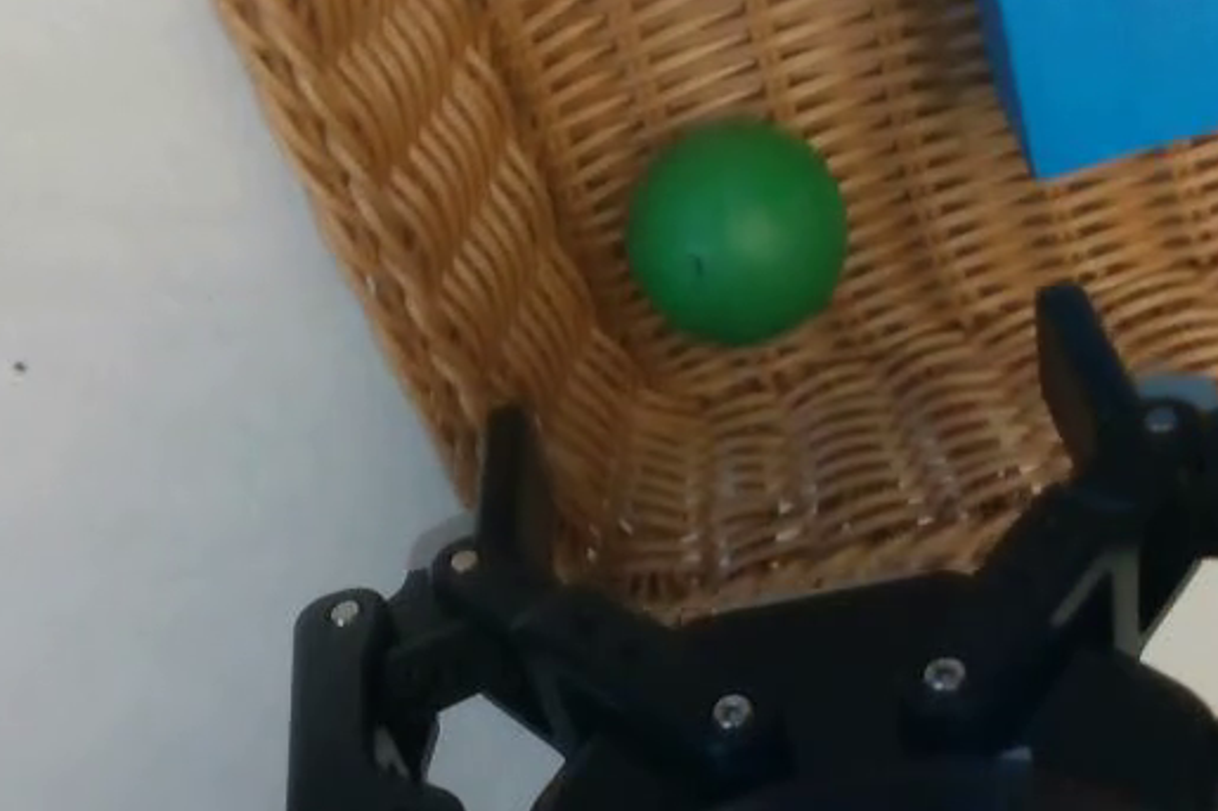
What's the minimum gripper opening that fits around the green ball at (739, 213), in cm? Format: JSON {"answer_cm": 3.9}
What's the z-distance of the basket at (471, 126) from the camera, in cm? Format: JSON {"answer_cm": 28.7}
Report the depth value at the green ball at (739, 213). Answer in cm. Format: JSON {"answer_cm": 25.6}
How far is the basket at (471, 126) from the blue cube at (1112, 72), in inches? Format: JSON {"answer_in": 4.8}
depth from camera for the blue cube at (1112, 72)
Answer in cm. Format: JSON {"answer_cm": 23.4}
